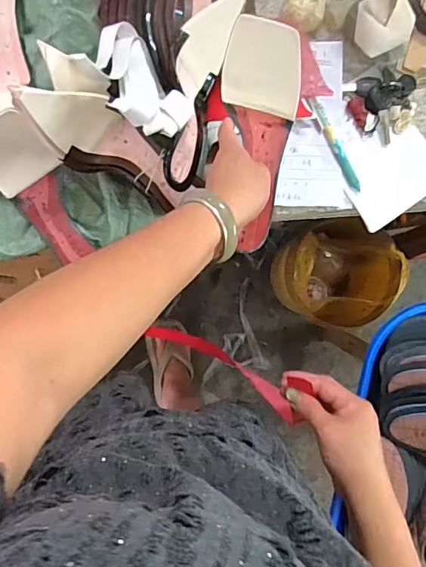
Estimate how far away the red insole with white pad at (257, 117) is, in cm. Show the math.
Endpoints: (249, 14), (249, 253)
Physical span: about 26.6 cm
Apparent span = 253 - 14 = 239 px
Focal length: about 460 px
Distance from the camera = focal length * physical span / apparent span = 460 * 26.6 / 239 = 51.2 cm
